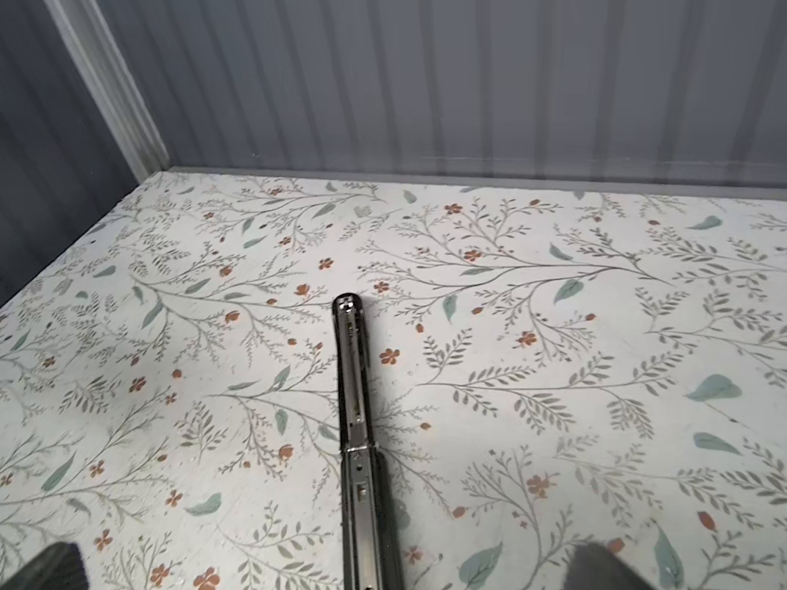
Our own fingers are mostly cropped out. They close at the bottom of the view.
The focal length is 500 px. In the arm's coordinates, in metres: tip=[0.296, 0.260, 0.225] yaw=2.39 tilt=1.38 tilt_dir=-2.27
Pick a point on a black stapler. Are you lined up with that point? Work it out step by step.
Black stapler: at (362, 469)
Where the gripper would land if lowered straight down: below the image
Error right in the image ~ -0.020 m
Error up in the image ~ 0.139 m
Image right, in the arm's axes = (cos(yaw), sin(yaw)) = (cos(2.39), sin(2.39)) = (-0.731, 0.683)
Image up, in the arm's axes = (-sin(yaw), cos(yaw)) = (-0.683, -0.731)
Move = error right * image right + error up * image up = -0.020 * (-0.731, 0.683) + 0.139 * (-0.683, -0.731) = (-0.080, -0.115) m
Goal = tip + move = (0.296, 0.260) + (-0.080, -0.115) = (0.216, 0.145) m
Length of the move = sqrt((-0.080)**2 + (-0.115)**2) = 0.140 m
Lined up (within 0.02 m)? 0.140 >= 0.02, so no
